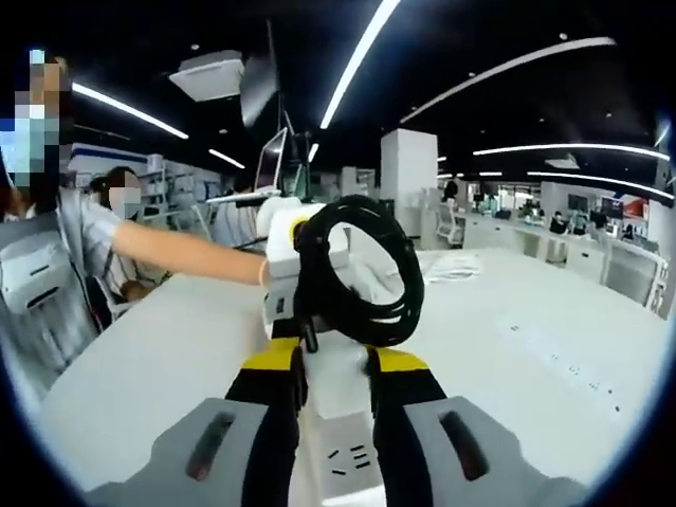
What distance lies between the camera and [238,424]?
0.155 ft

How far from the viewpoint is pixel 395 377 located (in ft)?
0.270

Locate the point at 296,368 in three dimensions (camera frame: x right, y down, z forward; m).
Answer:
(-0.018, 0.051, 0.088)

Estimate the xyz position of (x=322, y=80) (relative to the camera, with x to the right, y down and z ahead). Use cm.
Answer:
(-23.7, -265.9, 269.1)

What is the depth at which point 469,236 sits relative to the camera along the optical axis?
2.525 metres

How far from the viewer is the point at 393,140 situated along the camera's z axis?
4.396m

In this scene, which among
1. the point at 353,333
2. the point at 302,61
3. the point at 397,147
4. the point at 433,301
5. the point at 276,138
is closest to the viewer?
the point at 353,333

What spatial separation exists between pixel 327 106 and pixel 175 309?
432.7 centimetres

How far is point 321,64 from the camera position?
7.324ft

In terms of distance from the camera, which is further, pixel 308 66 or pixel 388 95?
pixel 388 95

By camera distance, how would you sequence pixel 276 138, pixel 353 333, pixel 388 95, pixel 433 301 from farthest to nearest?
pixel 388 95 → pixel 276 138 → pixel 433 301 → pixel 353 333

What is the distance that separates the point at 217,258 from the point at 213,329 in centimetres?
10.0

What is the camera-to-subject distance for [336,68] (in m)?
2.330

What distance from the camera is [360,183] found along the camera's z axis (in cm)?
557.5

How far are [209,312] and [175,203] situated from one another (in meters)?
5.857

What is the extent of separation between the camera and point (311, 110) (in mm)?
3729

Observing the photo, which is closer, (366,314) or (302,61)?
(366,314)

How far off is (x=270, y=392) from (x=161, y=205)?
19.498 ft

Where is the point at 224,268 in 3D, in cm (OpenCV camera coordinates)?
(-15.9, 2.1, 28.7)

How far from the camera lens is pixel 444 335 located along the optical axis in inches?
10.04

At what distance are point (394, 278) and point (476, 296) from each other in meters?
0.175

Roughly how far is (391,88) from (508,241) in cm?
286.9

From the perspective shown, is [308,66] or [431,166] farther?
[431,166]
